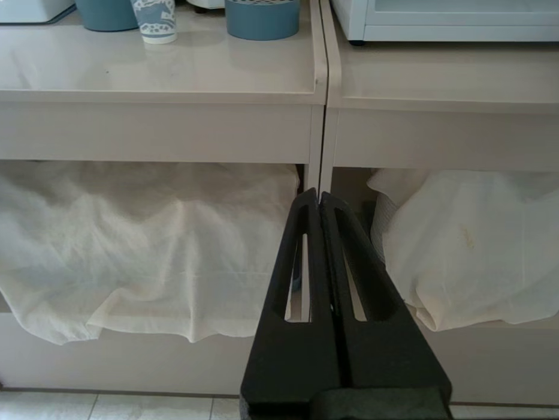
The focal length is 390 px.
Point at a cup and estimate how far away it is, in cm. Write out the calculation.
Pixel: (155, 21)
Endpoints: (137, 22), (175, 20)
Apparent size = sqrt((175 - 137)**2 + (22 - 20)**2) = 38 px
Real size ~ 5.4 cm
Depth = focal length * real size / apparent size = 390 * 5.4 / 38 = 55.4 cm
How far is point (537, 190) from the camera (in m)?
0.676
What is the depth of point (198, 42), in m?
0.584
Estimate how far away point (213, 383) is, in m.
0.998
